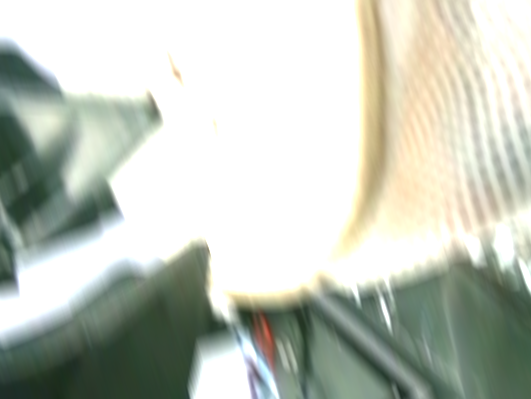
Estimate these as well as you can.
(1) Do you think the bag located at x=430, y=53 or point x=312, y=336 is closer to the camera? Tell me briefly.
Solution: Looks like the bag located at x=430, y=53.
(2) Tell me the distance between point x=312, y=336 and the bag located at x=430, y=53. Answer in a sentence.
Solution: They're about 320 mm apart.
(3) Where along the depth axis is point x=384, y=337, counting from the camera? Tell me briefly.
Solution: 329 mm.
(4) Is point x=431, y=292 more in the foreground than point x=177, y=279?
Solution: No
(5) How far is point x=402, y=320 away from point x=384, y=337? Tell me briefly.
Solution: Estimated: 30 mm.
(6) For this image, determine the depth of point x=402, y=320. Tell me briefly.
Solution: Around 305 mm.
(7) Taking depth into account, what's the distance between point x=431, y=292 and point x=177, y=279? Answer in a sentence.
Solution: I get 191 mm.
